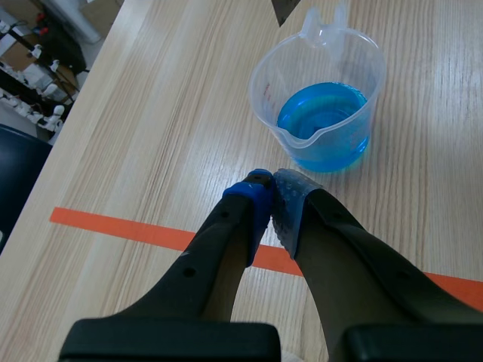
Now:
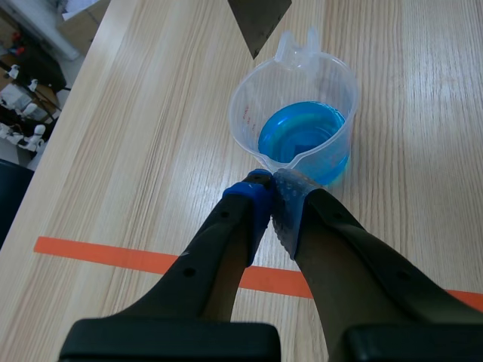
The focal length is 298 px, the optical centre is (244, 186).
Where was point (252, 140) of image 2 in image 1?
[272, 117]
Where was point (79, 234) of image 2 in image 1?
[94, 206]
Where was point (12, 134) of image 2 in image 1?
[32, 113]
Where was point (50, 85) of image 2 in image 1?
[70, 66]
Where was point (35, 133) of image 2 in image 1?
[55, 114]
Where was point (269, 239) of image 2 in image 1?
hidden
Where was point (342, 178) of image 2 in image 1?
[360, 162]
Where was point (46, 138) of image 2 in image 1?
[64, 119]
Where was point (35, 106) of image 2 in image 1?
[55, 87]
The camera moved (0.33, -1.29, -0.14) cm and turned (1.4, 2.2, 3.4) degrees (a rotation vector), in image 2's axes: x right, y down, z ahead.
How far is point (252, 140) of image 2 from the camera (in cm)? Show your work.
Match in image 1: (272, 117)
Lens distortion: small
Corrected for the turn = (272, 117) rotated by (-1.4, -2.2, -3.4) degrees = (256, 124)
Parallax in y = 124 - 140 = -16 px
Pixels from centre = 124 - 186 = -62 px
Depth = (focal length * move down - pixels from centre * move ahead) / parallax = (298 * (-1.29) - (-62) * (-0.14)) / (-16) = (-384.42 - 8.68) / (-16) = -393.1 / (-16) = 24.6 cm
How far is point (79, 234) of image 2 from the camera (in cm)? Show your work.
Match in image 1: (94, 206)
Lens distortion: small
Corrected for the turn = (94, 206) rotated by (-1.4, -2.2, -3.4) degrees = (81, 223)
Parallax in y = 223 - 234 = -11 px
Pixels from centre = 223 - 186 = 37 px
Depth = (focal length * move down - pixels from centre * move ahead) / parallax = (298 * (-1.29) - 37 * (-0.14)) / (-11) = (-384.42 - (-5.18)) / (-11) = -379.24 / (-11) = 34.5 cm
